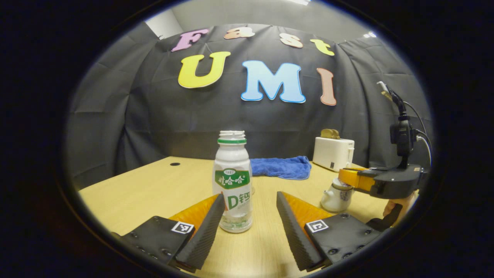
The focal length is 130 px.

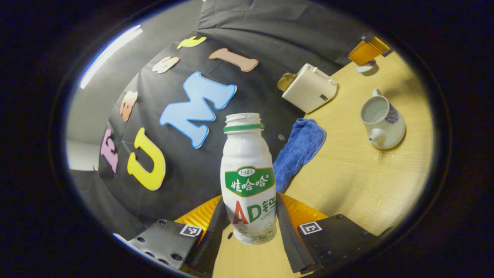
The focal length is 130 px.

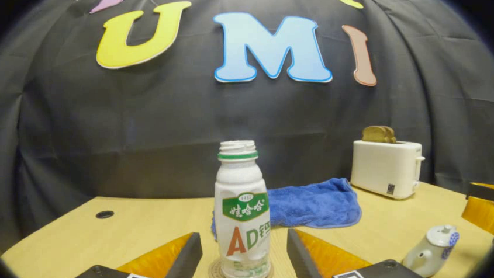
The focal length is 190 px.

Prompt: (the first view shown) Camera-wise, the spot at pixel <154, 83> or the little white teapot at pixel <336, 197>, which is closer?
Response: The little white teapot at pixel <336, 197>

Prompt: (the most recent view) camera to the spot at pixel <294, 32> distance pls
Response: Approximately 479 millimetres

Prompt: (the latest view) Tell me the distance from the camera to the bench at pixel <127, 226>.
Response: Approximately 312 millimetres

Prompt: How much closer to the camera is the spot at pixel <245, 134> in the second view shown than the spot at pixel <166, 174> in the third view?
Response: 364 millimetres

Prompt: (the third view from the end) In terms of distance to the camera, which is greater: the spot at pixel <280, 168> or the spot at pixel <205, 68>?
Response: The spot at pixel <205, 68>

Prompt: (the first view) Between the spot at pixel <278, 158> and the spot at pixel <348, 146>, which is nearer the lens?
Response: The spot at pixel <348, 146>

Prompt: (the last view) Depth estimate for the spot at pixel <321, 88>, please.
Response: Approximately 507 millimetres

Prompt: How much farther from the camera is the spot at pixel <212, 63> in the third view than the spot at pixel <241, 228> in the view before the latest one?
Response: 355 millimetres

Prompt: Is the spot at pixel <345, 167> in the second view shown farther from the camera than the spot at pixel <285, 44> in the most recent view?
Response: No

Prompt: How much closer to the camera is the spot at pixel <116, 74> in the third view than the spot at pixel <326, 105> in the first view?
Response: 200 millimetres

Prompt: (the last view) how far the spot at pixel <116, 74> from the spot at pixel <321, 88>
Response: Approximately 601 millimetres

